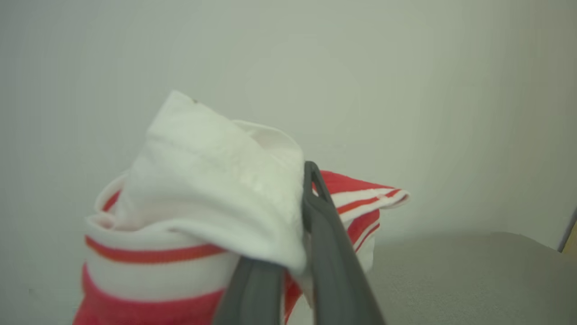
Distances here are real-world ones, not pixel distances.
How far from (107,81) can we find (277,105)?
0.354 metres

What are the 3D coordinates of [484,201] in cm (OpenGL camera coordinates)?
(58.3, -11.8, -65.7)

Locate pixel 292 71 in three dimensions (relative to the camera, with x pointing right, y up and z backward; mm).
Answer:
(7, 196, -487)

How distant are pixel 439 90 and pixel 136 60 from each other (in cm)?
67.7

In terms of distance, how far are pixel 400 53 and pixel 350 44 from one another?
0.121m

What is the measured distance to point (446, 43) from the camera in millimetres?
501

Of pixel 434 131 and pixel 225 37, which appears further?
pixel 434 131

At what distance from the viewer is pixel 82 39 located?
16.14 inches

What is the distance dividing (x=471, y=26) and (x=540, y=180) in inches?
21.04

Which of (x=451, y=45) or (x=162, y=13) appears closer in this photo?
(x=162, y=13)

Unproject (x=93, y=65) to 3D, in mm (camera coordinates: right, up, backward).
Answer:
(-390, 194, -431)

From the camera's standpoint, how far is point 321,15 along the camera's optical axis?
1.489 feet

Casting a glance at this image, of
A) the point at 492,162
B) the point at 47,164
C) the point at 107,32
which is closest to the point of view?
the point at 107,32

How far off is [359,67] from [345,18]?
0.340 ft

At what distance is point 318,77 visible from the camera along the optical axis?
1.635 ft

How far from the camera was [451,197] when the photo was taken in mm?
643

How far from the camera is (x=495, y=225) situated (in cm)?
69.1

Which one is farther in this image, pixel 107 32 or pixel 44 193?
pixel 44 193

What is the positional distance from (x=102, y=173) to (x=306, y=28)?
562 mm

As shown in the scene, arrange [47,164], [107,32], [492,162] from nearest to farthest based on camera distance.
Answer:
1. [107,32]
2. [47,164]
3. [492,162]

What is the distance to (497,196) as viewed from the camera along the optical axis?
2.152 feet

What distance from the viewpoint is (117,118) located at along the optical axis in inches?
18.65

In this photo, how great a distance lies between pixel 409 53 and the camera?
50.3 centimetres
